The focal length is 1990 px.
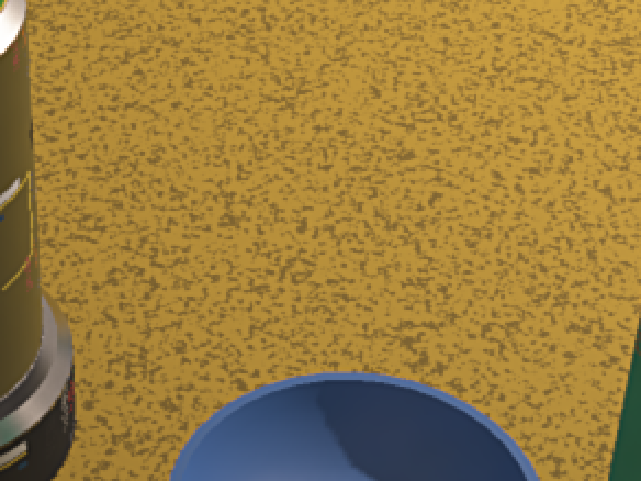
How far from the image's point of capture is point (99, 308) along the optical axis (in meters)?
0.589

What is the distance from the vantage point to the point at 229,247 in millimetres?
613

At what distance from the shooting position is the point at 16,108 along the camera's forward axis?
0.458 metres

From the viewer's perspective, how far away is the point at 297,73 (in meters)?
0.685

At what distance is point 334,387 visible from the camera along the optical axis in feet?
1.762

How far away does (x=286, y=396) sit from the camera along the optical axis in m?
0.534
